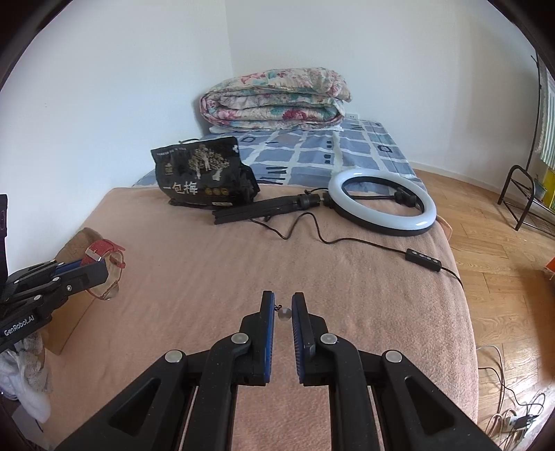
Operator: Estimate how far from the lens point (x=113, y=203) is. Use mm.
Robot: 523 mm
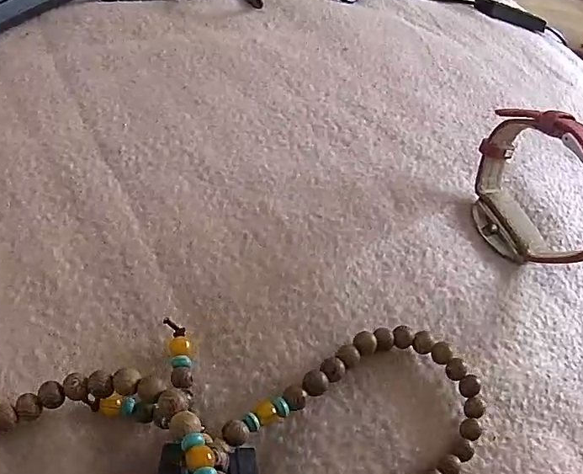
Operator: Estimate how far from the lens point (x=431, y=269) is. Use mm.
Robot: 170 mm
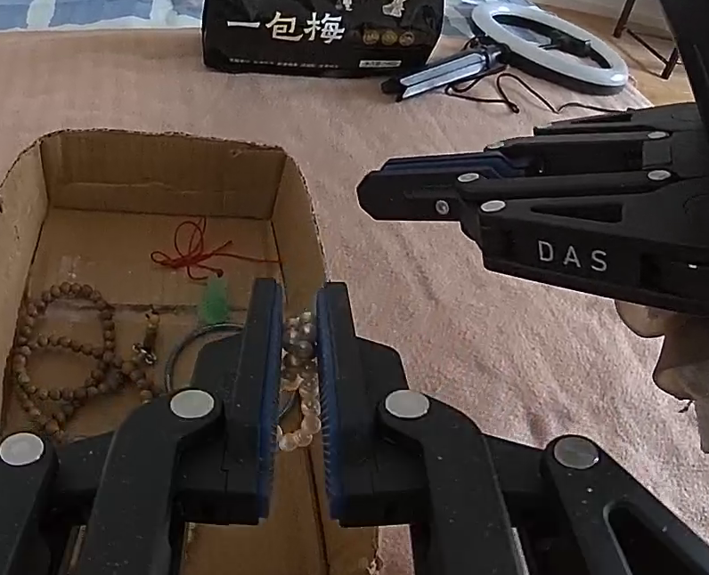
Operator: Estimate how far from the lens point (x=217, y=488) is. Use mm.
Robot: 70 mm
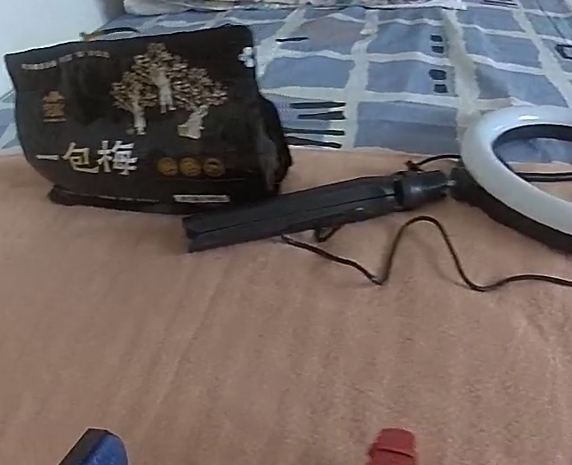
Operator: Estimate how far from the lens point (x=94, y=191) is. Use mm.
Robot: 463 mm
